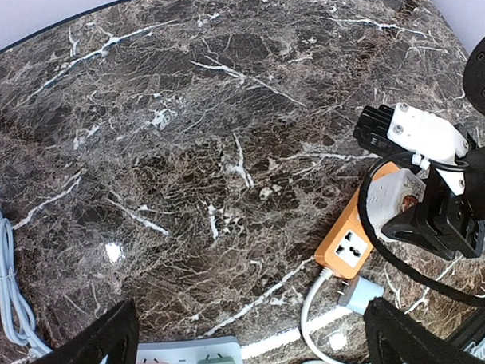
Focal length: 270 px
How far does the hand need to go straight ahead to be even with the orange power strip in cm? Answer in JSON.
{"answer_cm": 17}
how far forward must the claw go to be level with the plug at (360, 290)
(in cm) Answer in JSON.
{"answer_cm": 14}
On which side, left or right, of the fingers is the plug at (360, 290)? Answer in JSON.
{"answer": "right"}
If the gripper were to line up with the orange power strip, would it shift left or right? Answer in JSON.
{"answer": "right"}
